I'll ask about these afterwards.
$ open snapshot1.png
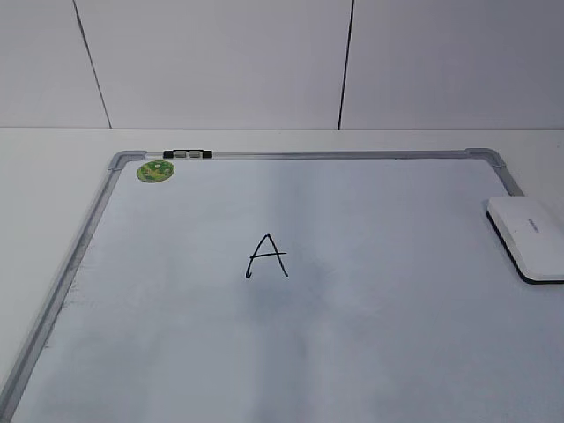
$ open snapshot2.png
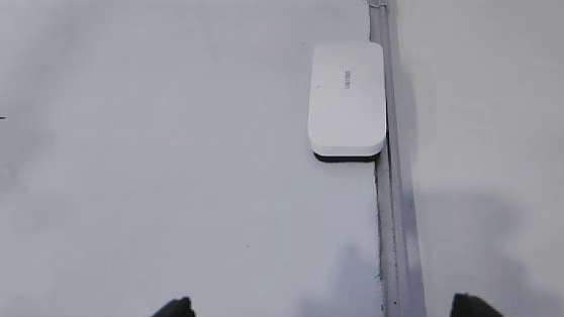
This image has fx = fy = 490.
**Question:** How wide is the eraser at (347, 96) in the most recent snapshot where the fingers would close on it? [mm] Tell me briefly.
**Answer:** Maybe 61 millimeters.

